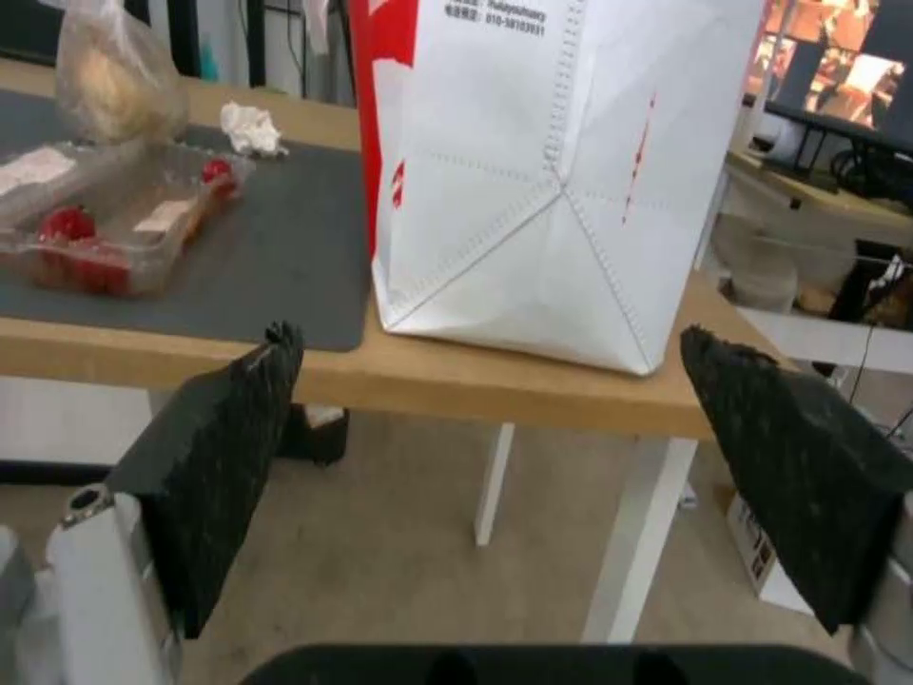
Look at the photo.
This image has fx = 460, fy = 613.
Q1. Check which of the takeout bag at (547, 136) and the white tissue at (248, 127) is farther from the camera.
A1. The white tissue.

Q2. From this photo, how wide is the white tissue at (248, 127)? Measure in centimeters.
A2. About 6.5 centimeters.

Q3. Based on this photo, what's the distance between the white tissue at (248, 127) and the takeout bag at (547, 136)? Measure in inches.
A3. About 16.7 inches.

